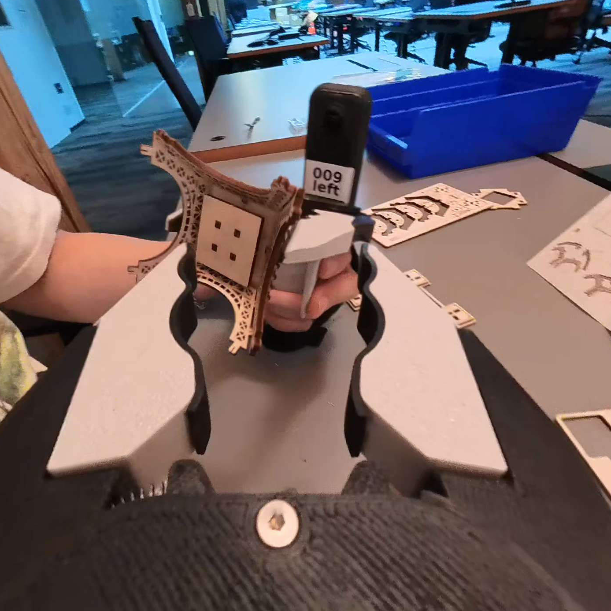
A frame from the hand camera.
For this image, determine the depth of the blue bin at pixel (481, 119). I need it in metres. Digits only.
0.504

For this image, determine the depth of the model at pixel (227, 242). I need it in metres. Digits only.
0.149

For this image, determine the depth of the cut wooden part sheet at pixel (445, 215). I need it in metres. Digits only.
0.454

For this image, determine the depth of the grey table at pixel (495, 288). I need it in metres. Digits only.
0.352

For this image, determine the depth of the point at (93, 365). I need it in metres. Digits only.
0.076

